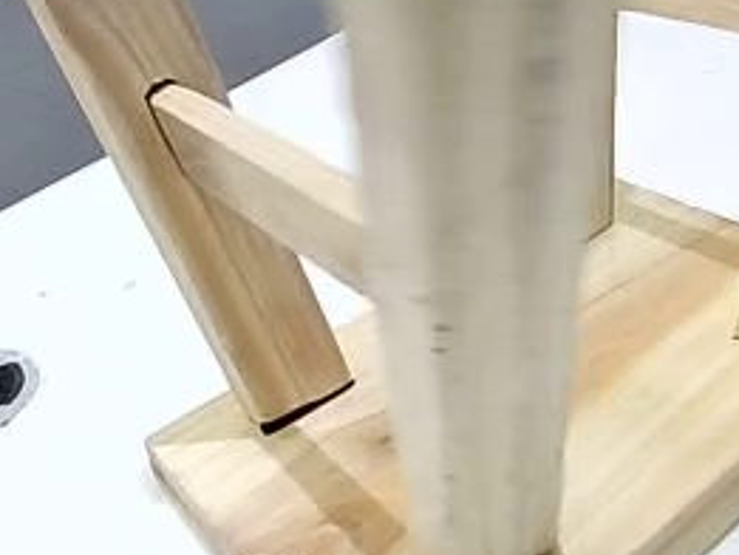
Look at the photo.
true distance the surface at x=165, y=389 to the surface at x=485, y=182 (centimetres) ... 22
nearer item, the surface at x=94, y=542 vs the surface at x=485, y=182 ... surface at x=485, y=182
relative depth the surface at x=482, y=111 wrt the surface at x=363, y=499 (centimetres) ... -13
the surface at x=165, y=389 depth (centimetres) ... 30
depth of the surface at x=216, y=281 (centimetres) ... 23
